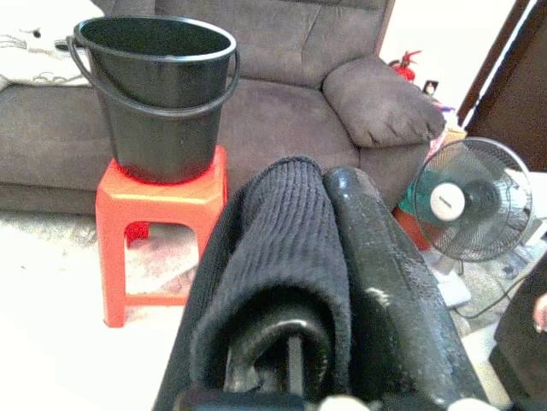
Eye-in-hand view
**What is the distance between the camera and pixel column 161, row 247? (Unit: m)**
Roughly 1.198 m.

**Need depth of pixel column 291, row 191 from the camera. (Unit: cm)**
Roughly 7.2 cm.

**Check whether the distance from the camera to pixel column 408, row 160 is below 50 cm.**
Nope.

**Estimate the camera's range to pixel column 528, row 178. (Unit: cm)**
Roughly 90.5 cm.

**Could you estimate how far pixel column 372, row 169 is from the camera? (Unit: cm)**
Roughly 110.8 cm.

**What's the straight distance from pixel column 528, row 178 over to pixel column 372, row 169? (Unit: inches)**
Roughly 16.0 in.

